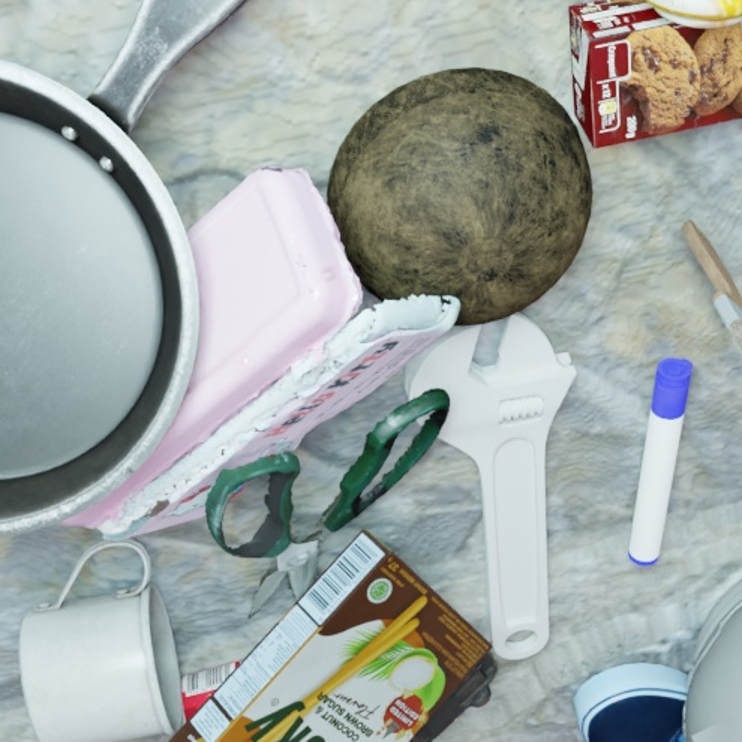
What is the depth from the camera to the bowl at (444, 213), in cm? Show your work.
Edges: (326, 193), (593, 193)
Real size across the view ~ 11.9 cm
Size in pixels = 593 - 326 = 267 px
Focal length ~ 1380 px
Distance = focal length * real size / size in pixels = 1380 * 11.9 / 267 = 61.5 cm
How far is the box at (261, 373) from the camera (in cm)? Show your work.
Edges: (64, 523), (356, 274)
Real size across the view ~ 17.2 cm
Size in pixels = sqrt((356 - 64)**2 + (523 - 274)**2) = 384 px
Distance = focal length * real size / size in pixels = 1380 * 17.2 / 384 = 61.8 cm
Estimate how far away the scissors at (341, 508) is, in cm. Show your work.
Edges: (205, 516), (446, 419)
Real size across the view ~ 13.5 cm
Size in pixels = sqrt((446 - 205)**2 + (516 - 419)**2) = 260 px
Distance = focal length * real size / size in pixels = 1380 * 13.5 / 260 = 71.7 cm
